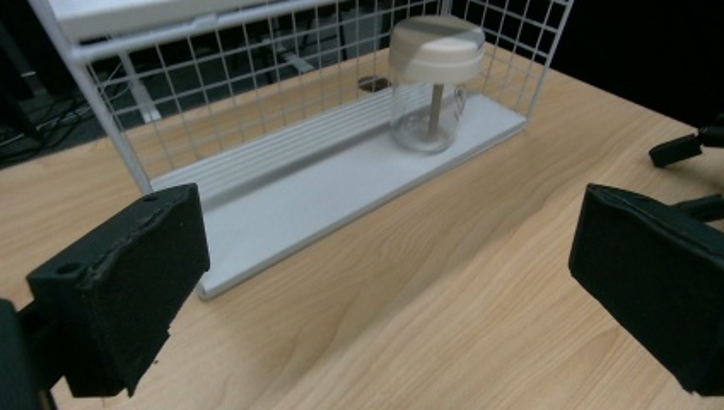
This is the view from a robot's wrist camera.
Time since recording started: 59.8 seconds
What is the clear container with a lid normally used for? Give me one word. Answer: Storage
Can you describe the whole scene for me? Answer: A white wire rack stands on a light wood-grain table, with a clear lidded container sitting on its lower shelf. Dark gripper fingers reach in from the left and right edges. The background behind the table is dark, with some cables visible at the left.
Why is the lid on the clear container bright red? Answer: It isn't red; it's white.
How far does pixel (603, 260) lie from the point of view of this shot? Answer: approx. 7.9 centimeters
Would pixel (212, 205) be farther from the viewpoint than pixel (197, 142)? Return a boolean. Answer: false
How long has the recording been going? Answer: 59.8 seconds
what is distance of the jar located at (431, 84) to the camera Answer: approx. 32.0 centimeters
